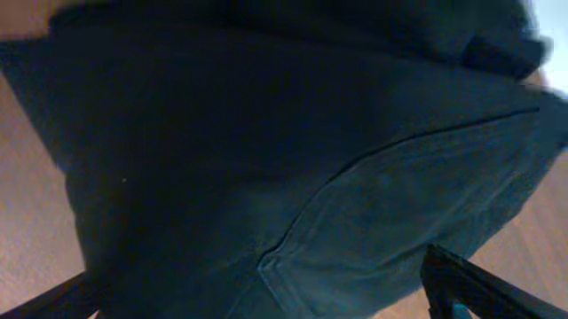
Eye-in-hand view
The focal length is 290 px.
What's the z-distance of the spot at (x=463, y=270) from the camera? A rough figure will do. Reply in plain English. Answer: Somewhere near 75 millimeters.
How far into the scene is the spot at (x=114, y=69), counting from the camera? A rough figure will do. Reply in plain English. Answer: 193 millimeters or so.
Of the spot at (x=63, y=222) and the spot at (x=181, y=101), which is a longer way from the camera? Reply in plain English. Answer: I think the spot at (x=63, y=222).
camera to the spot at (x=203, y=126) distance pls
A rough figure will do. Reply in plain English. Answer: It's about 197 millimeters away.
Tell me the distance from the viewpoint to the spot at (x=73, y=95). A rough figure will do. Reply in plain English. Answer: That's 197 millimeters.
